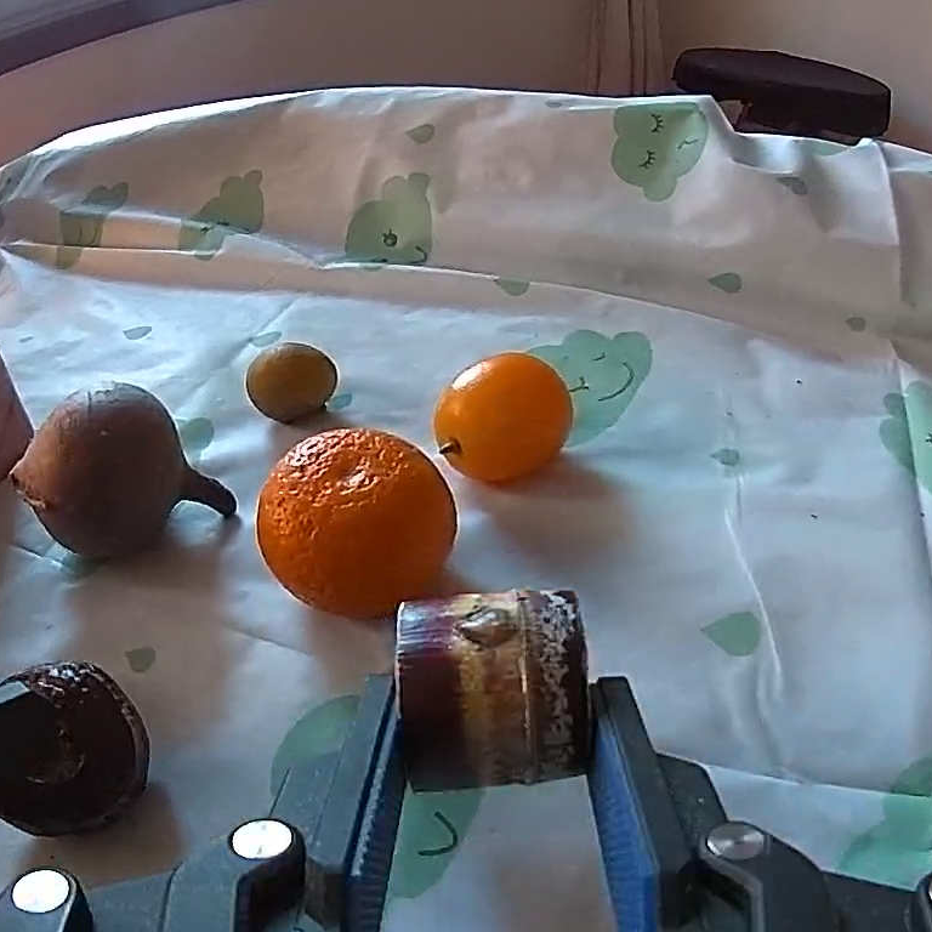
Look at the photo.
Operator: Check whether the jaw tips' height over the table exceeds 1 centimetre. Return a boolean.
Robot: true
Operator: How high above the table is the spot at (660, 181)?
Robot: 3.5 centimetres
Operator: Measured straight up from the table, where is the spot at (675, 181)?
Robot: 3.6 centimetres
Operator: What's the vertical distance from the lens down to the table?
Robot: 13.9 centimetres
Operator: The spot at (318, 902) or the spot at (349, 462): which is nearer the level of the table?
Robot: the spot at (349, 462)
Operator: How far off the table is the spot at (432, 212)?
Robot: 1.8 centimetres
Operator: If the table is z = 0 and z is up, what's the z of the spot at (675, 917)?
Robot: 6.0 centimetres
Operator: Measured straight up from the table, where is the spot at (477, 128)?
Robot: 4.8 centimetres
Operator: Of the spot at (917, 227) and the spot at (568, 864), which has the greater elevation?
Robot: the spot at (917, 227)
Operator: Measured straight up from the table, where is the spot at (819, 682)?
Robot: 0.0 centimetres
